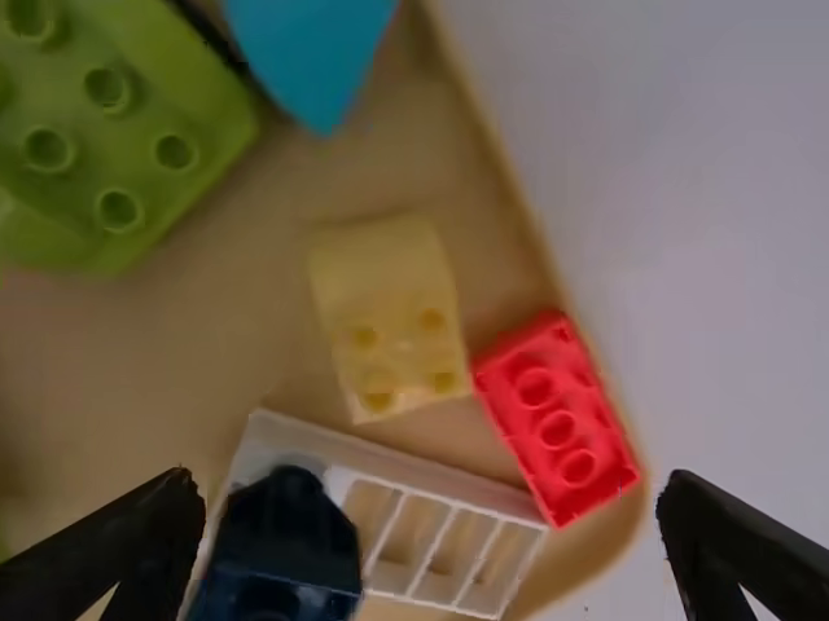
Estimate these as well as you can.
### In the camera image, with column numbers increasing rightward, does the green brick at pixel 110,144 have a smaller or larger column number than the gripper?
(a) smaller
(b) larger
a

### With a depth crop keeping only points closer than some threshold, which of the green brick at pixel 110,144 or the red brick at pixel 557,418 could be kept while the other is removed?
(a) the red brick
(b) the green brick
b

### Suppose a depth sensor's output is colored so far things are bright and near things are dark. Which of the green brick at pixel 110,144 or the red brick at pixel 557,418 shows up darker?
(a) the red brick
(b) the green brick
b

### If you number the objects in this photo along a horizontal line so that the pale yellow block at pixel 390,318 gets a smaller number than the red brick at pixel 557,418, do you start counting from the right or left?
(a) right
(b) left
b

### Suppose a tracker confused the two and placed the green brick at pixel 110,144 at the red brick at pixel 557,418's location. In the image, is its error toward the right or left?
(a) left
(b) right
b

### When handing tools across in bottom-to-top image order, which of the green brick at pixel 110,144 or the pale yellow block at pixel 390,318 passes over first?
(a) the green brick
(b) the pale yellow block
b

